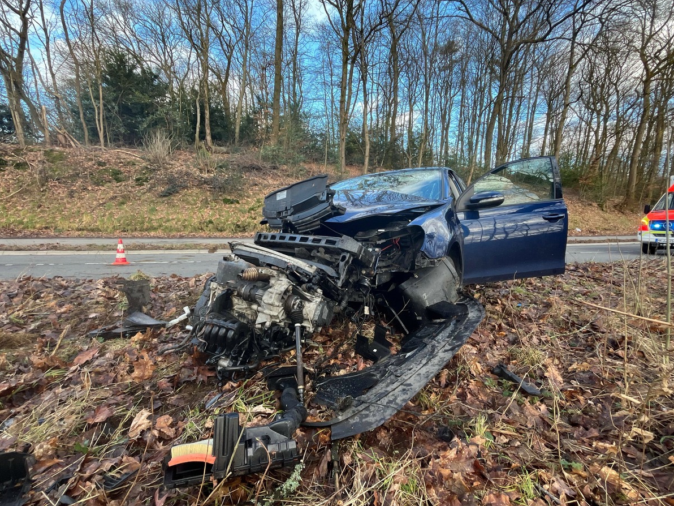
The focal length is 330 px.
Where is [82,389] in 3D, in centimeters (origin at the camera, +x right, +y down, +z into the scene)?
(-188, 101, 244)

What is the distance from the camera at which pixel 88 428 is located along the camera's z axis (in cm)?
213

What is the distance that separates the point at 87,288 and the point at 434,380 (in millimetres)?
4912

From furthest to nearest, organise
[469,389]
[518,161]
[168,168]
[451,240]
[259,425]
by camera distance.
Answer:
[168,168] > [518,161] > [451,240] > [469,389] > [259,425]

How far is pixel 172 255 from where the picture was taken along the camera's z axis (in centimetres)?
875

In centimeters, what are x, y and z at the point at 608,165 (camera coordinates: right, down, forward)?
(1742, -560, 2112)

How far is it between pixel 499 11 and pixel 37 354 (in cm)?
1927

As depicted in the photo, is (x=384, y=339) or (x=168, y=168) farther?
(x=168, y=168)

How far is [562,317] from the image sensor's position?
383 cm

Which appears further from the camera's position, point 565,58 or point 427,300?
point 565,58

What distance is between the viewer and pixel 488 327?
369 cm

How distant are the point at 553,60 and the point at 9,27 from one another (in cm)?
2840

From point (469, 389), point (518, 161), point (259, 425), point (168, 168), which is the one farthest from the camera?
point (168, 168)

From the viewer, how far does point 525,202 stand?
166 inches

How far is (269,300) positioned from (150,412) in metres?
1.10

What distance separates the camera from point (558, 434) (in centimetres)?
201

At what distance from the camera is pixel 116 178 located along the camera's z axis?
46.7 ft

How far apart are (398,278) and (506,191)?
2146 mm

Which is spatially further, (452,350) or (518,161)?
(518,161)

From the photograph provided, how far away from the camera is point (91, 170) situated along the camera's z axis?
46.6ft

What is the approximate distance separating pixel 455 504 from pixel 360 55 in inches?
663

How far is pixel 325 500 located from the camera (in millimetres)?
1569

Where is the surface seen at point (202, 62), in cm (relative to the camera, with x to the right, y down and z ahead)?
(-726, -1026, 1782)
